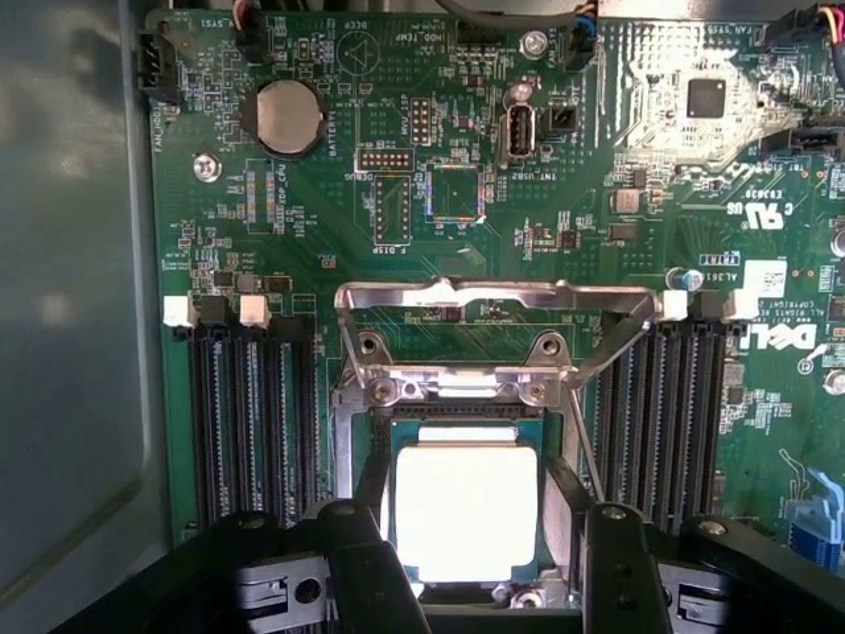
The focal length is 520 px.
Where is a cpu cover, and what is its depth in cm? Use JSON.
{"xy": [462, 386], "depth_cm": 15.2}
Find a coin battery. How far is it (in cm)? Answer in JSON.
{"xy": [288, 118], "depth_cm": 14.4}
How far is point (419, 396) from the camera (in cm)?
15.4
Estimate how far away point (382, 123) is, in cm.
15.0
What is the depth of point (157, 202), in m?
0.151
